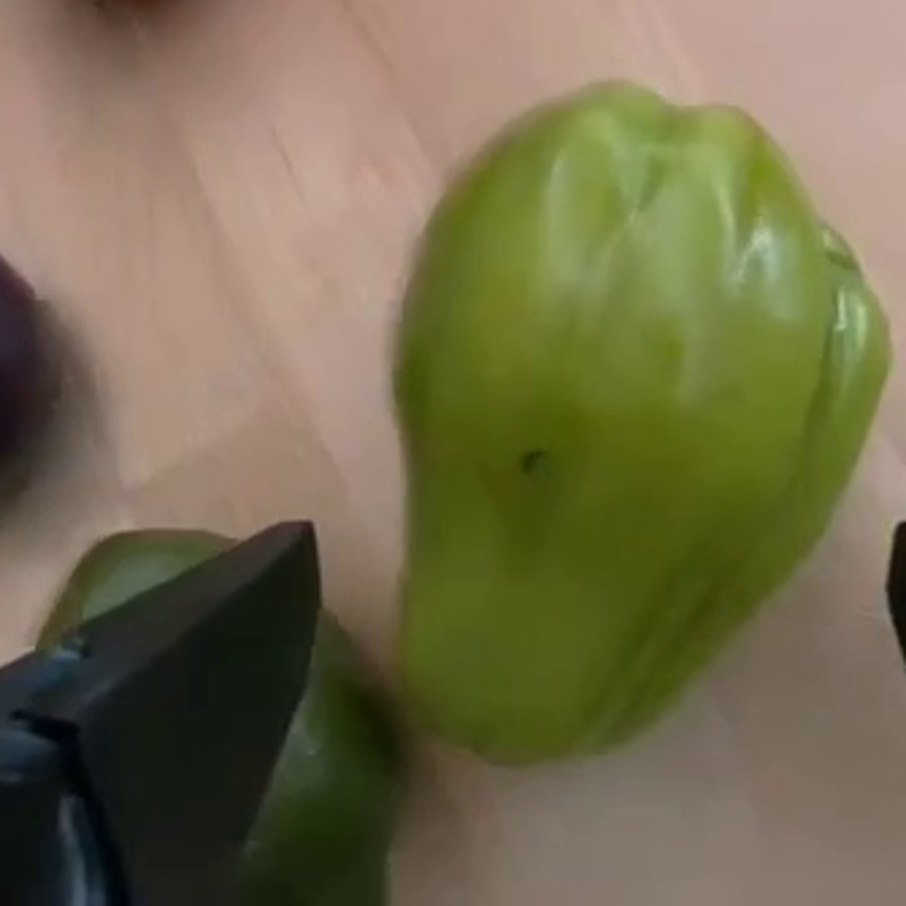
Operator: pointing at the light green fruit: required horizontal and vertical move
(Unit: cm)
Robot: 0.3 centimeters to the right, then 1.4 centimeters up.
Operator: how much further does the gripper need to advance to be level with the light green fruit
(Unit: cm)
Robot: ~1.3 centimeters.
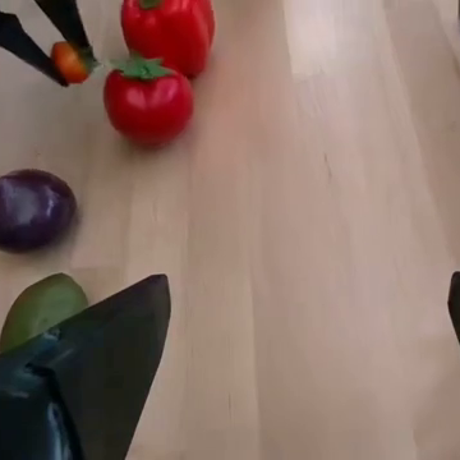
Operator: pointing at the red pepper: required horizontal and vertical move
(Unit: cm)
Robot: 8.8 centimeters to the left, then 9.2 centimeters up.
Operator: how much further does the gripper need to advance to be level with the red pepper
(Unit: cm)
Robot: ~27.3 centimeters.
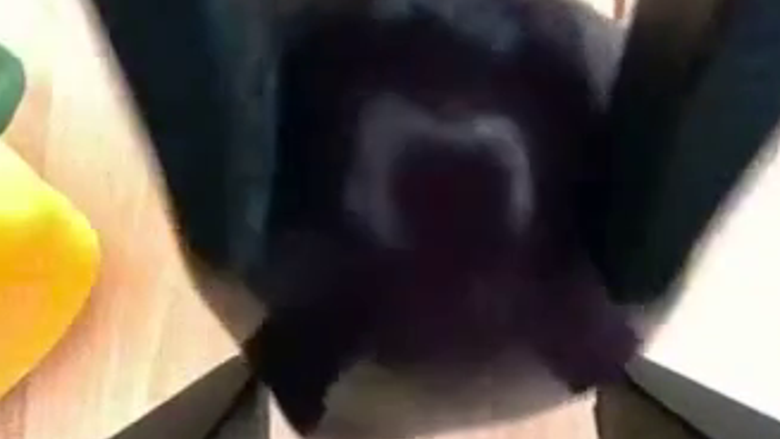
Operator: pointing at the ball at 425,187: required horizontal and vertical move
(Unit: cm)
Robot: 0.5 centimeters to the left, then 3.4 centimeters up.
